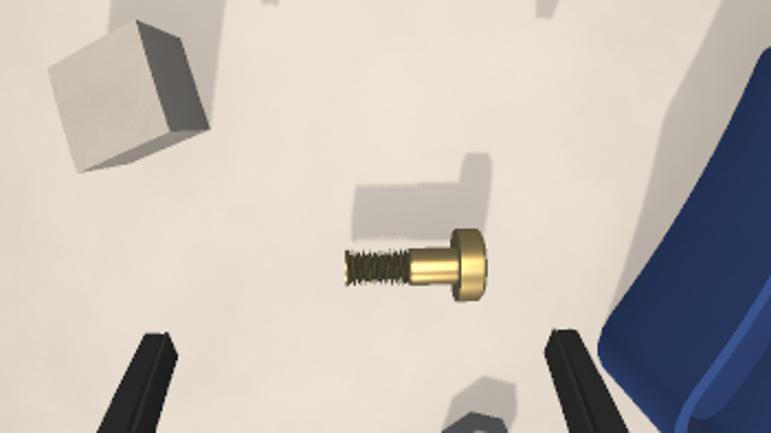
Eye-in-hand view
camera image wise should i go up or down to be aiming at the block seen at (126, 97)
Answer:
Up
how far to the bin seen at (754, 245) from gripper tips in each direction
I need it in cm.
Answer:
Right by 15.6 centimeters / up by 0.7 centimeters / forward by 2.6 centimeters
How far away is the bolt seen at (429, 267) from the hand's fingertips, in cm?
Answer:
6.8 centimeters
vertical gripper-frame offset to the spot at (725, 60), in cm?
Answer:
Up by 5.5 centimeters
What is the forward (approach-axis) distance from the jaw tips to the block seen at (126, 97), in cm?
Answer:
7.0 centimeters
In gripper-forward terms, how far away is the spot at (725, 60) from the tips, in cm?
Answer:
11.4 centimeters
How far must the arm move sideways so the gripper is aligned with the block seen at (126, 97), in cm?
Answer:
Left by 8.5 centimeters
